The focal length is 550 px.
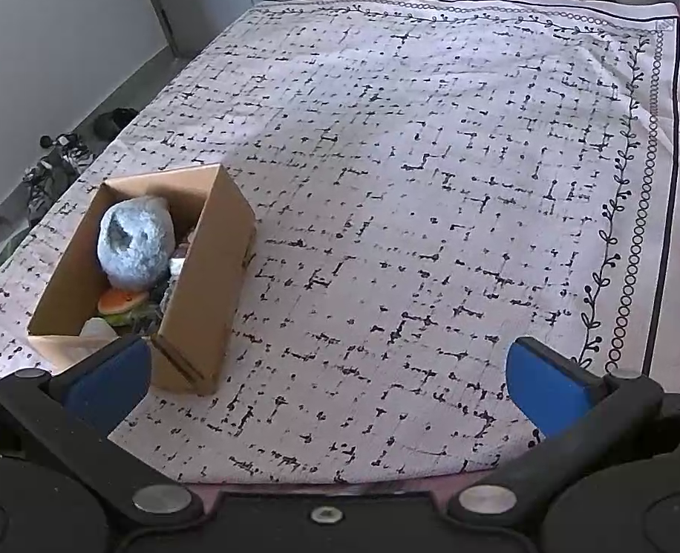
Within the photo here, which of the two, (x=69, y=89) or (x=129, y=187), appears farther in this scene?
(x=69, y=89)

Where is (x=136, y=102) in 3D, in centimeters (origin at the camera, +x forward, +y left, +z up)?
(178.2, 71.7, 59.8)

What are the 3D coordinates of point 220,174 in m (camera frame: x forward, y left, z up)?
(0.501, 0.112, 0.094)

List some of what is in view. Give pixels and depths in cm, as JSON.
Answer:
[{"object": "plush ball", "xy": [134, 241], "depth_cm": 50.6}, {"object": "box", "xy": [200, 303], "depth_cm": 45.0}]

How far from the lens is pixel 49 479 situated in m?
0.058

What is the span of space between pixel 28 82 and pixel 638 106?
164.3 cm

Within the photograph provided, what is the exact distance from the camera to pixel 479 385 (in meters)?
0.407

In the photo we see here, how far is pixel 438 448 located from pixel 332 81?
0.537m

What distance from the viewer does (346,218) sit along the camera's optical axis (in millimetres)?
552

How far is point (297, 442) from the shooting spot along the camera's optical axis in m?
0.411

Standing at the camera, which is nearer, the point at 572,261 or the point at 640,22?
the point at 572,261

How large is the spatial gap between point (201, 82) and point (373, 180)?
401 millimetres

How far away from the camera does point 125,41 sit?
1739 mm

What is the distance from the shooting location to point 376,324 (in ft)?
1.514

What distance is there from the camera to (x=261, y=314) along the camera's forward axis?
508 millimetres

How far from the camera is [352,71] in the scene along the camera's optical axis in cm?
73.7

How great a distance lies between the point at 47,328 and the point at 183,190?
19.5 centimetres

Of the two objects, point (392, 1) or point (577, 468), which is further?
point (392, 1)
